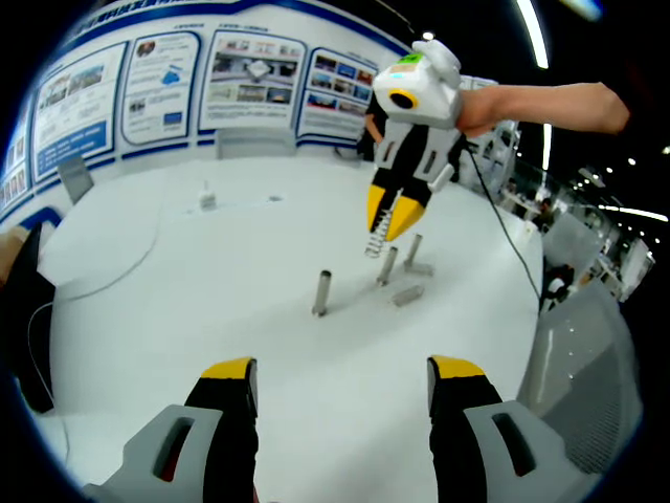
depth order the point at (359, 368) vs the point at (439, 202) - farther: The point at (439, 202)
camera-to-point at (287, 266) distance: 12.0in
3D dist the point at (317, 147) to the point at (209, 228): 89.2in
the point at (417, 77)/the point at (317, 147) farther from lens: The point at (317, 147)
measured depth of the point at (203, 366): 6.2in
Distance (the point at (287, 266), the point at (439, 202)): 29.1in
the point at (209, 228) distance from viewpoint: 13.7in
